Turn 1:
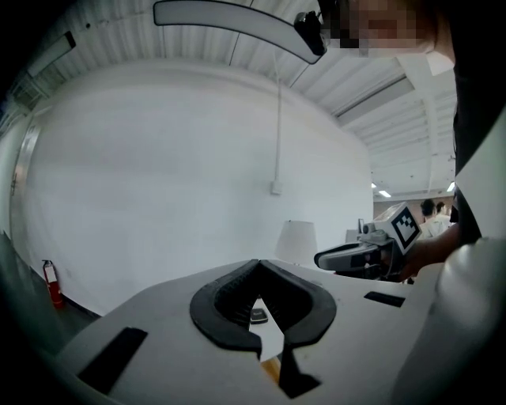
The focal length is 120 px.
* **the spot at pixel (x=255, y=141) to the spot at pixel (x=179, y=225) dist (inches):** 31.0
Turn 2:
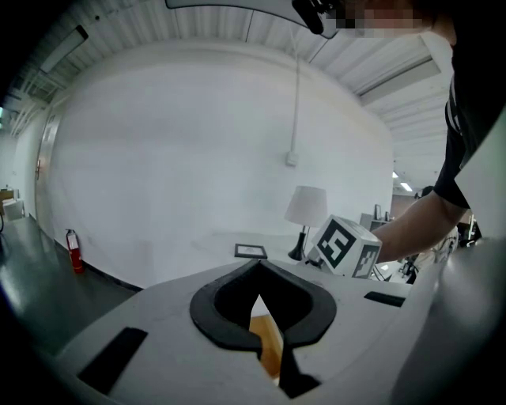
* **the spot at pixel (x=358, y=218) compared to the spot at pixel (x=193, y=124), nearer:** spot at pixel (x=193, y=124)
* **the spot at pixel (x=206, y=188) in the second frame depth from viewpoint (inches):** 29.4
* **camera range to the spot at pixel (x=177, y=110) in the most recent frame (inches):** 25.2
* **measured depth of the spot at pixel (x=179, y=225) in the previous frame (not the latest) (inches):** 25.7
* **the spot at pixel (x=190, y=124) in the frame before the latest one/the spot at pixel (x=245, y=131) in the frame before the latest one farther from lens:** spot at pixel (x=245, y=131) in the frame before the latest one
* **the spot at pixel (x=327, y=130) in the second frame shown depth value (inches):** 35.9
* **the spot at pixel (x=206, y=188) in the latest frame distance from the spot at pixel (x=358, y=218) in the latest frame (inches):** 61.2
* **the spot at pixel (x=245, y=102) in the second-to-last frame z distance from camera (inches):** 33.8
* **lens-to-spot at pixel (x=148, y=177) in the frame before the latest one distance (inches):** 23.4
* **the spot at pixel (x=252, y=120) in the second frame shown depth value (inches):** 30.1
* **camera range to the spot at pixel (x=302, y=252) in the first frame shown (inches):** 18.5
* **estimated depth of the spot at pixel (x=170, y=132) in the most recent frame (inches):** 25.7
